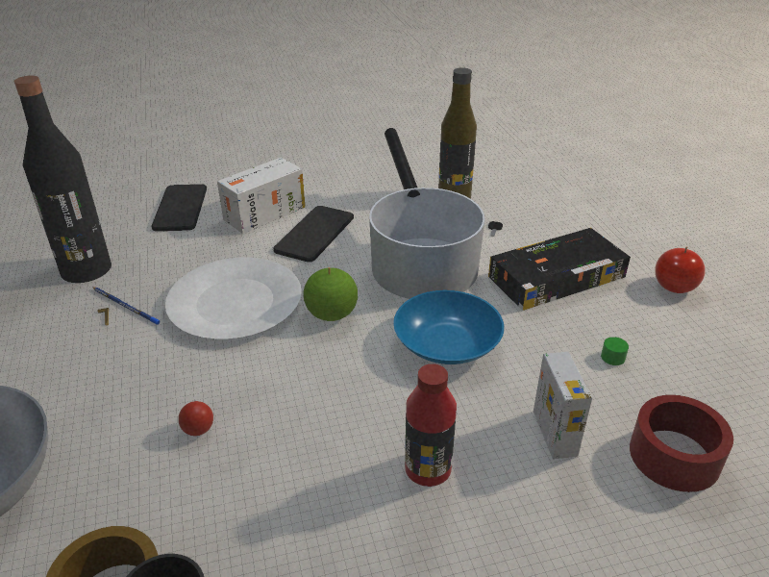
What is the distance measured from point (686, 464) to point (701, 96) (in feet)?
3.92

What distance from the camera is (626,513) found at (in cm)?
73.7

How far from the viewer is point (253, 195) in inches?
45.41

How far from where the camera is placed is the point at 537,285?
3.256ft

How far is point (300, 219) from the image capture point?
1212mm

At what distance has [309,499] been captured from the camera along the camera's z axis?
752 mm

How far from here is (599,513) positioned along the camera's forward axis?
0.74m

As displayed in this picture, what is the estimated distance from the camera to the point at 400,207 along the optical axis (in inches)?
43.75

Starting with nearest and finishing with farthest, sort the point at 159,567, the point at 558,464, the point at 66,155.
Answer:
1. the point at 159,567
2. the point at 558,464
3. the point at 66,155

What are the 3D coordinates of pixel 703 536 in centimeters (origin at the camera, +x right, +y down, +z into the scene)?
(32.4, 25.1, 71.4)

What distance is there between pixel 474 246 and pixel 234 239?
0.41 m

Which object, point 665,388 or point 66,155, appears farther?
point 66,155

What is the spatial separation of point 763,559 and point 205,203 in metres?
0.99

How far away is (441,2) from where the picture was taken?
230.7 centimetres

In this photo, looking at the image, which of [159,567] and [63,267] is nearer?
[159,567]

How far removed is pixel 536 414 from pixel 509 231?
0.42 metres

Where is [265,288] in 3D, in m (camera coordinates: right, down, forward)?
(-0.177, -0.001, 1.048)
